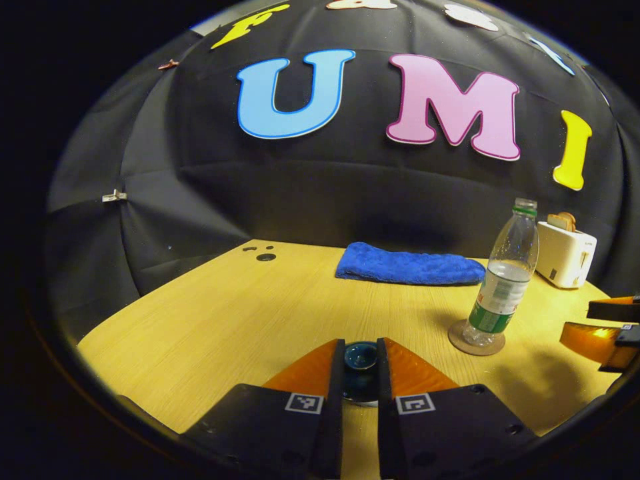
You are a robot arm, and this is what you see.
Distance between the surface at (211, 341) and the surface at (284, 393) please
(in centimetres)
Looks like 24.4 cm.
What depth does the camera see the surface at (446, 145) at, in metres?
It's about 0.384 m away.
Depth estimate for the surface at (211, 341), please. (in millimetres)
Somewhere near 244 mm.
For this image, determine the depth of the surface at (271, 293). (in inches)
Roughly 15.3 in.
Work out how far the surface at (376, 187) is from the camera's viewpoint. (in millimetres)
Its depth is about 486 mm.
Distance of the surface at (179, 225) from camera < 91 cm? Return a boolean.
True
